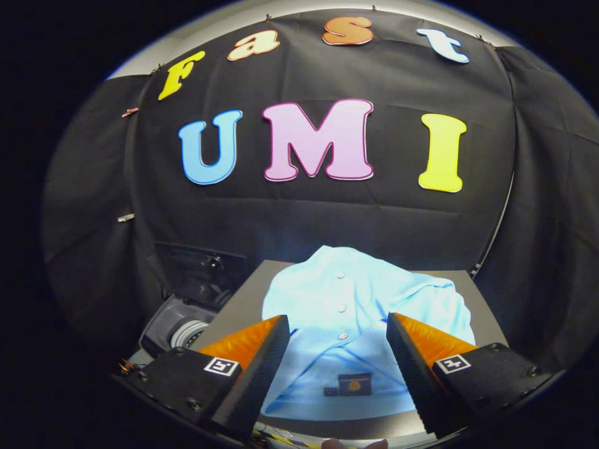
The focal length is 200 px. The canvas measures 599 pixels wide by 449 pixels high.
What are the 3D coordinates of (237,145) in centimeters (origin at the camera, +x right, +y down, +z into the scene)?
(-23.7, -32.3, 66.9)

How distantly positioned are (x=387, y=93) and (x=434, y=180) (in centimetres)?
36.6

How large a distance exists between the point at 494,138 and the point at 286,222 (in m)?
0.836

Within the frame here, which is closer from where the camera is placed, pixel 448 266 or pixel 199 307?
pixel 199 307

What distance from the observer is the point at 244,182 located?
712mm

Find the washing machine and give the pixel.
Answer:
[181,327]

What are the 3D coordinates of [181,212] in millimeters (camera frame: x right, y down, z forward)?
(-556, -69, 837)

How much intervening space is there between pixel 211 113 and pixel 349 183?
2.078 ft

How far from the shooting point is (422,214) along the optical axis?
58.9cm

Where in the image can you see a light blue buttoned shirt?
(359,305)

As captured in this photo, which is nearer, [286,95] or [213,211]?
[286,95]

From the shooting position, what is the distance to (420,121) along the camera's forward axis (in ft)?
1.572

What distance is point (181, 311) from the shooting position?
538 millimetres

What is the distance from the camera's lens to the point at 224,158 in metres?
0.697

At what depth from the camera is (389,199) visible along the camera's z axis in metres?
0.606

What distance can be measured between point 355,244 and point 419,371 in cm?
65.2

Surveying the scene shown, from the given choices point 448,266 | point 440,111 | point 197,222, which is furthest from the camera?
point 197,222

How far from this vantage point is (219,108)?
63.1 cm

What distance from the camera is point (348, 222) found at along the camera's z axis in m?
0.672
